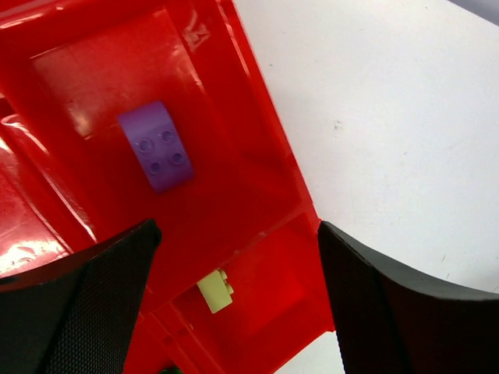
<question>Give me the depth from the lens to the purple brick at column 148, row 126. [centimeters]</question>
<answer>20.1 centimeters</answer>
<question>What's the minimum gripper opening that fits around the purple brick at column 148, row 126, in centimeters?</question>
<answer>3.1 centimeters</answer>
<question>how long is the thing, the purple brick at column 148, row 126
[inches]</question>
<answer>2.3 inches</answer>
